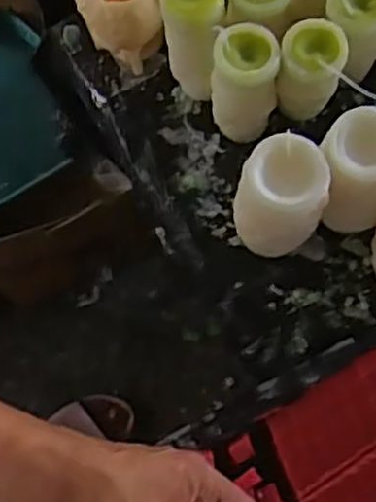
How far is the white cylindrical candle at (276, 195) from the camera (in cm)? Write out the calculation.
Edges: (281, 133), (281, 256)
Physical size ≈ 9.6 cm
Apparent size = 256 - 133 = 123 px
Focal length ≈ 740 px
Depth = focal length × physical size / apparent size = 740 × 9.6 / 123 = 57.8 cm
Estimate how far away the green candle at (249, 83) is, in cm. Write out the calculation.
Edges: (250, 23), (238, 143)
Physical size ≈ 10.2 cm
Apparent size = √((250 - 238)² + (143 - 23)²) = 121 px
Depth = focal length × physical size / apparent size = 740 × 10.2 / 121 = 62.4 cm
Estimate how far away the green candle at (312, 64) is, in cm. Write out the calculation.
Edges: (317, 18), (306, 121)
Physical size ≈ 8.6 cm
Apparent size = √((317 - 306)² + (121 - 18)²) = 104 px
Depth = focal length × physical size / apparent size = 740 × 8.6 / 104 = 61.2 cm
